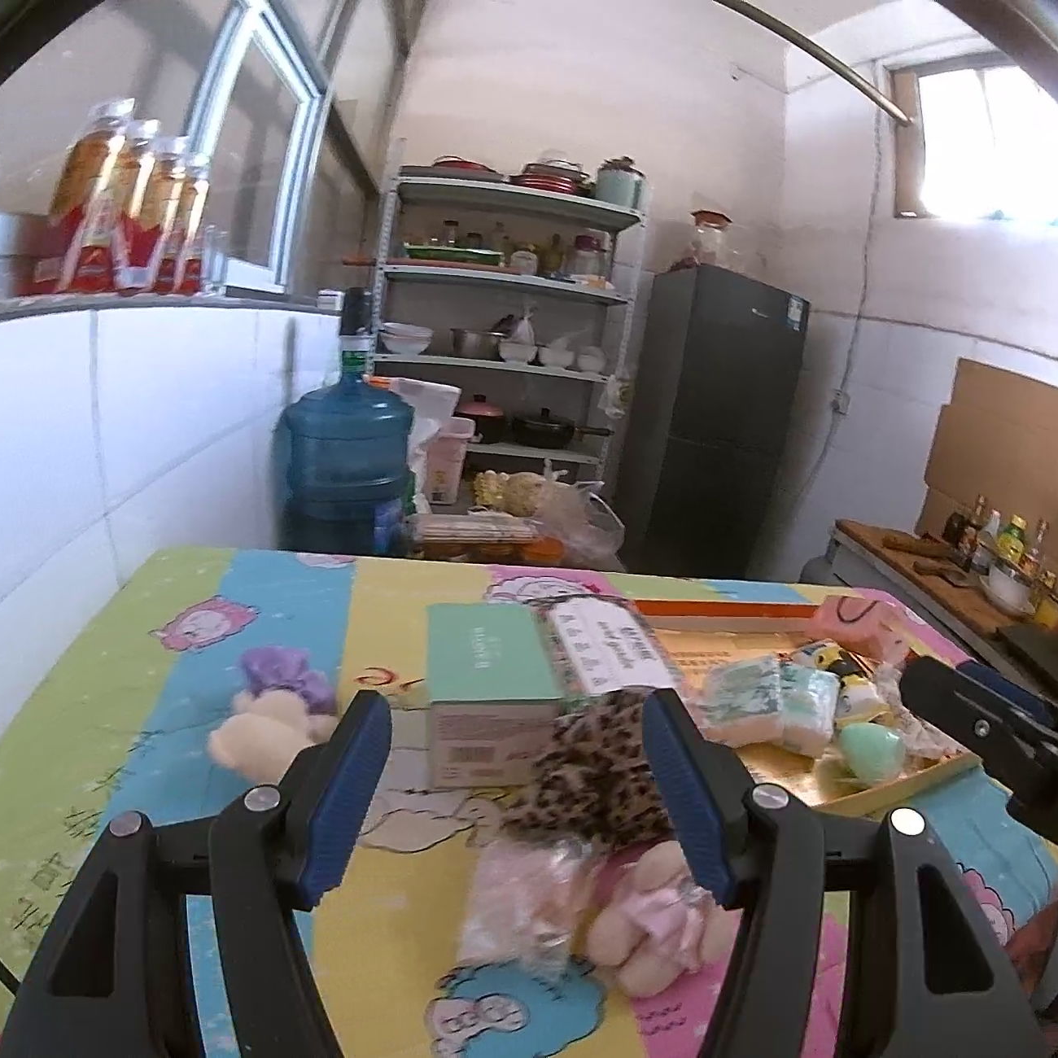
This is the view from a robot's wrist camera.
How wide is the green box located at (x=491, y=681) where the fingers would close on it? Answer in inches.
2.5 in
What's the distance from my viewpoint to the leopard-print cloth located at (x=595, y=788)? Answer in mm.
209 mm
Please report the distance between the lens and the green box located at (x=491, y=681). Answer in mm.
239 mm
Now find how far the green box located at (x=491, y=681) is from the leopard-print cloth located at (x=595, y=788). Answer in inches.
2.8 in
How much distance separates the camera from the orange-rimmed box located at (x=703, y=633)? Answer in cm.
42.5 cm
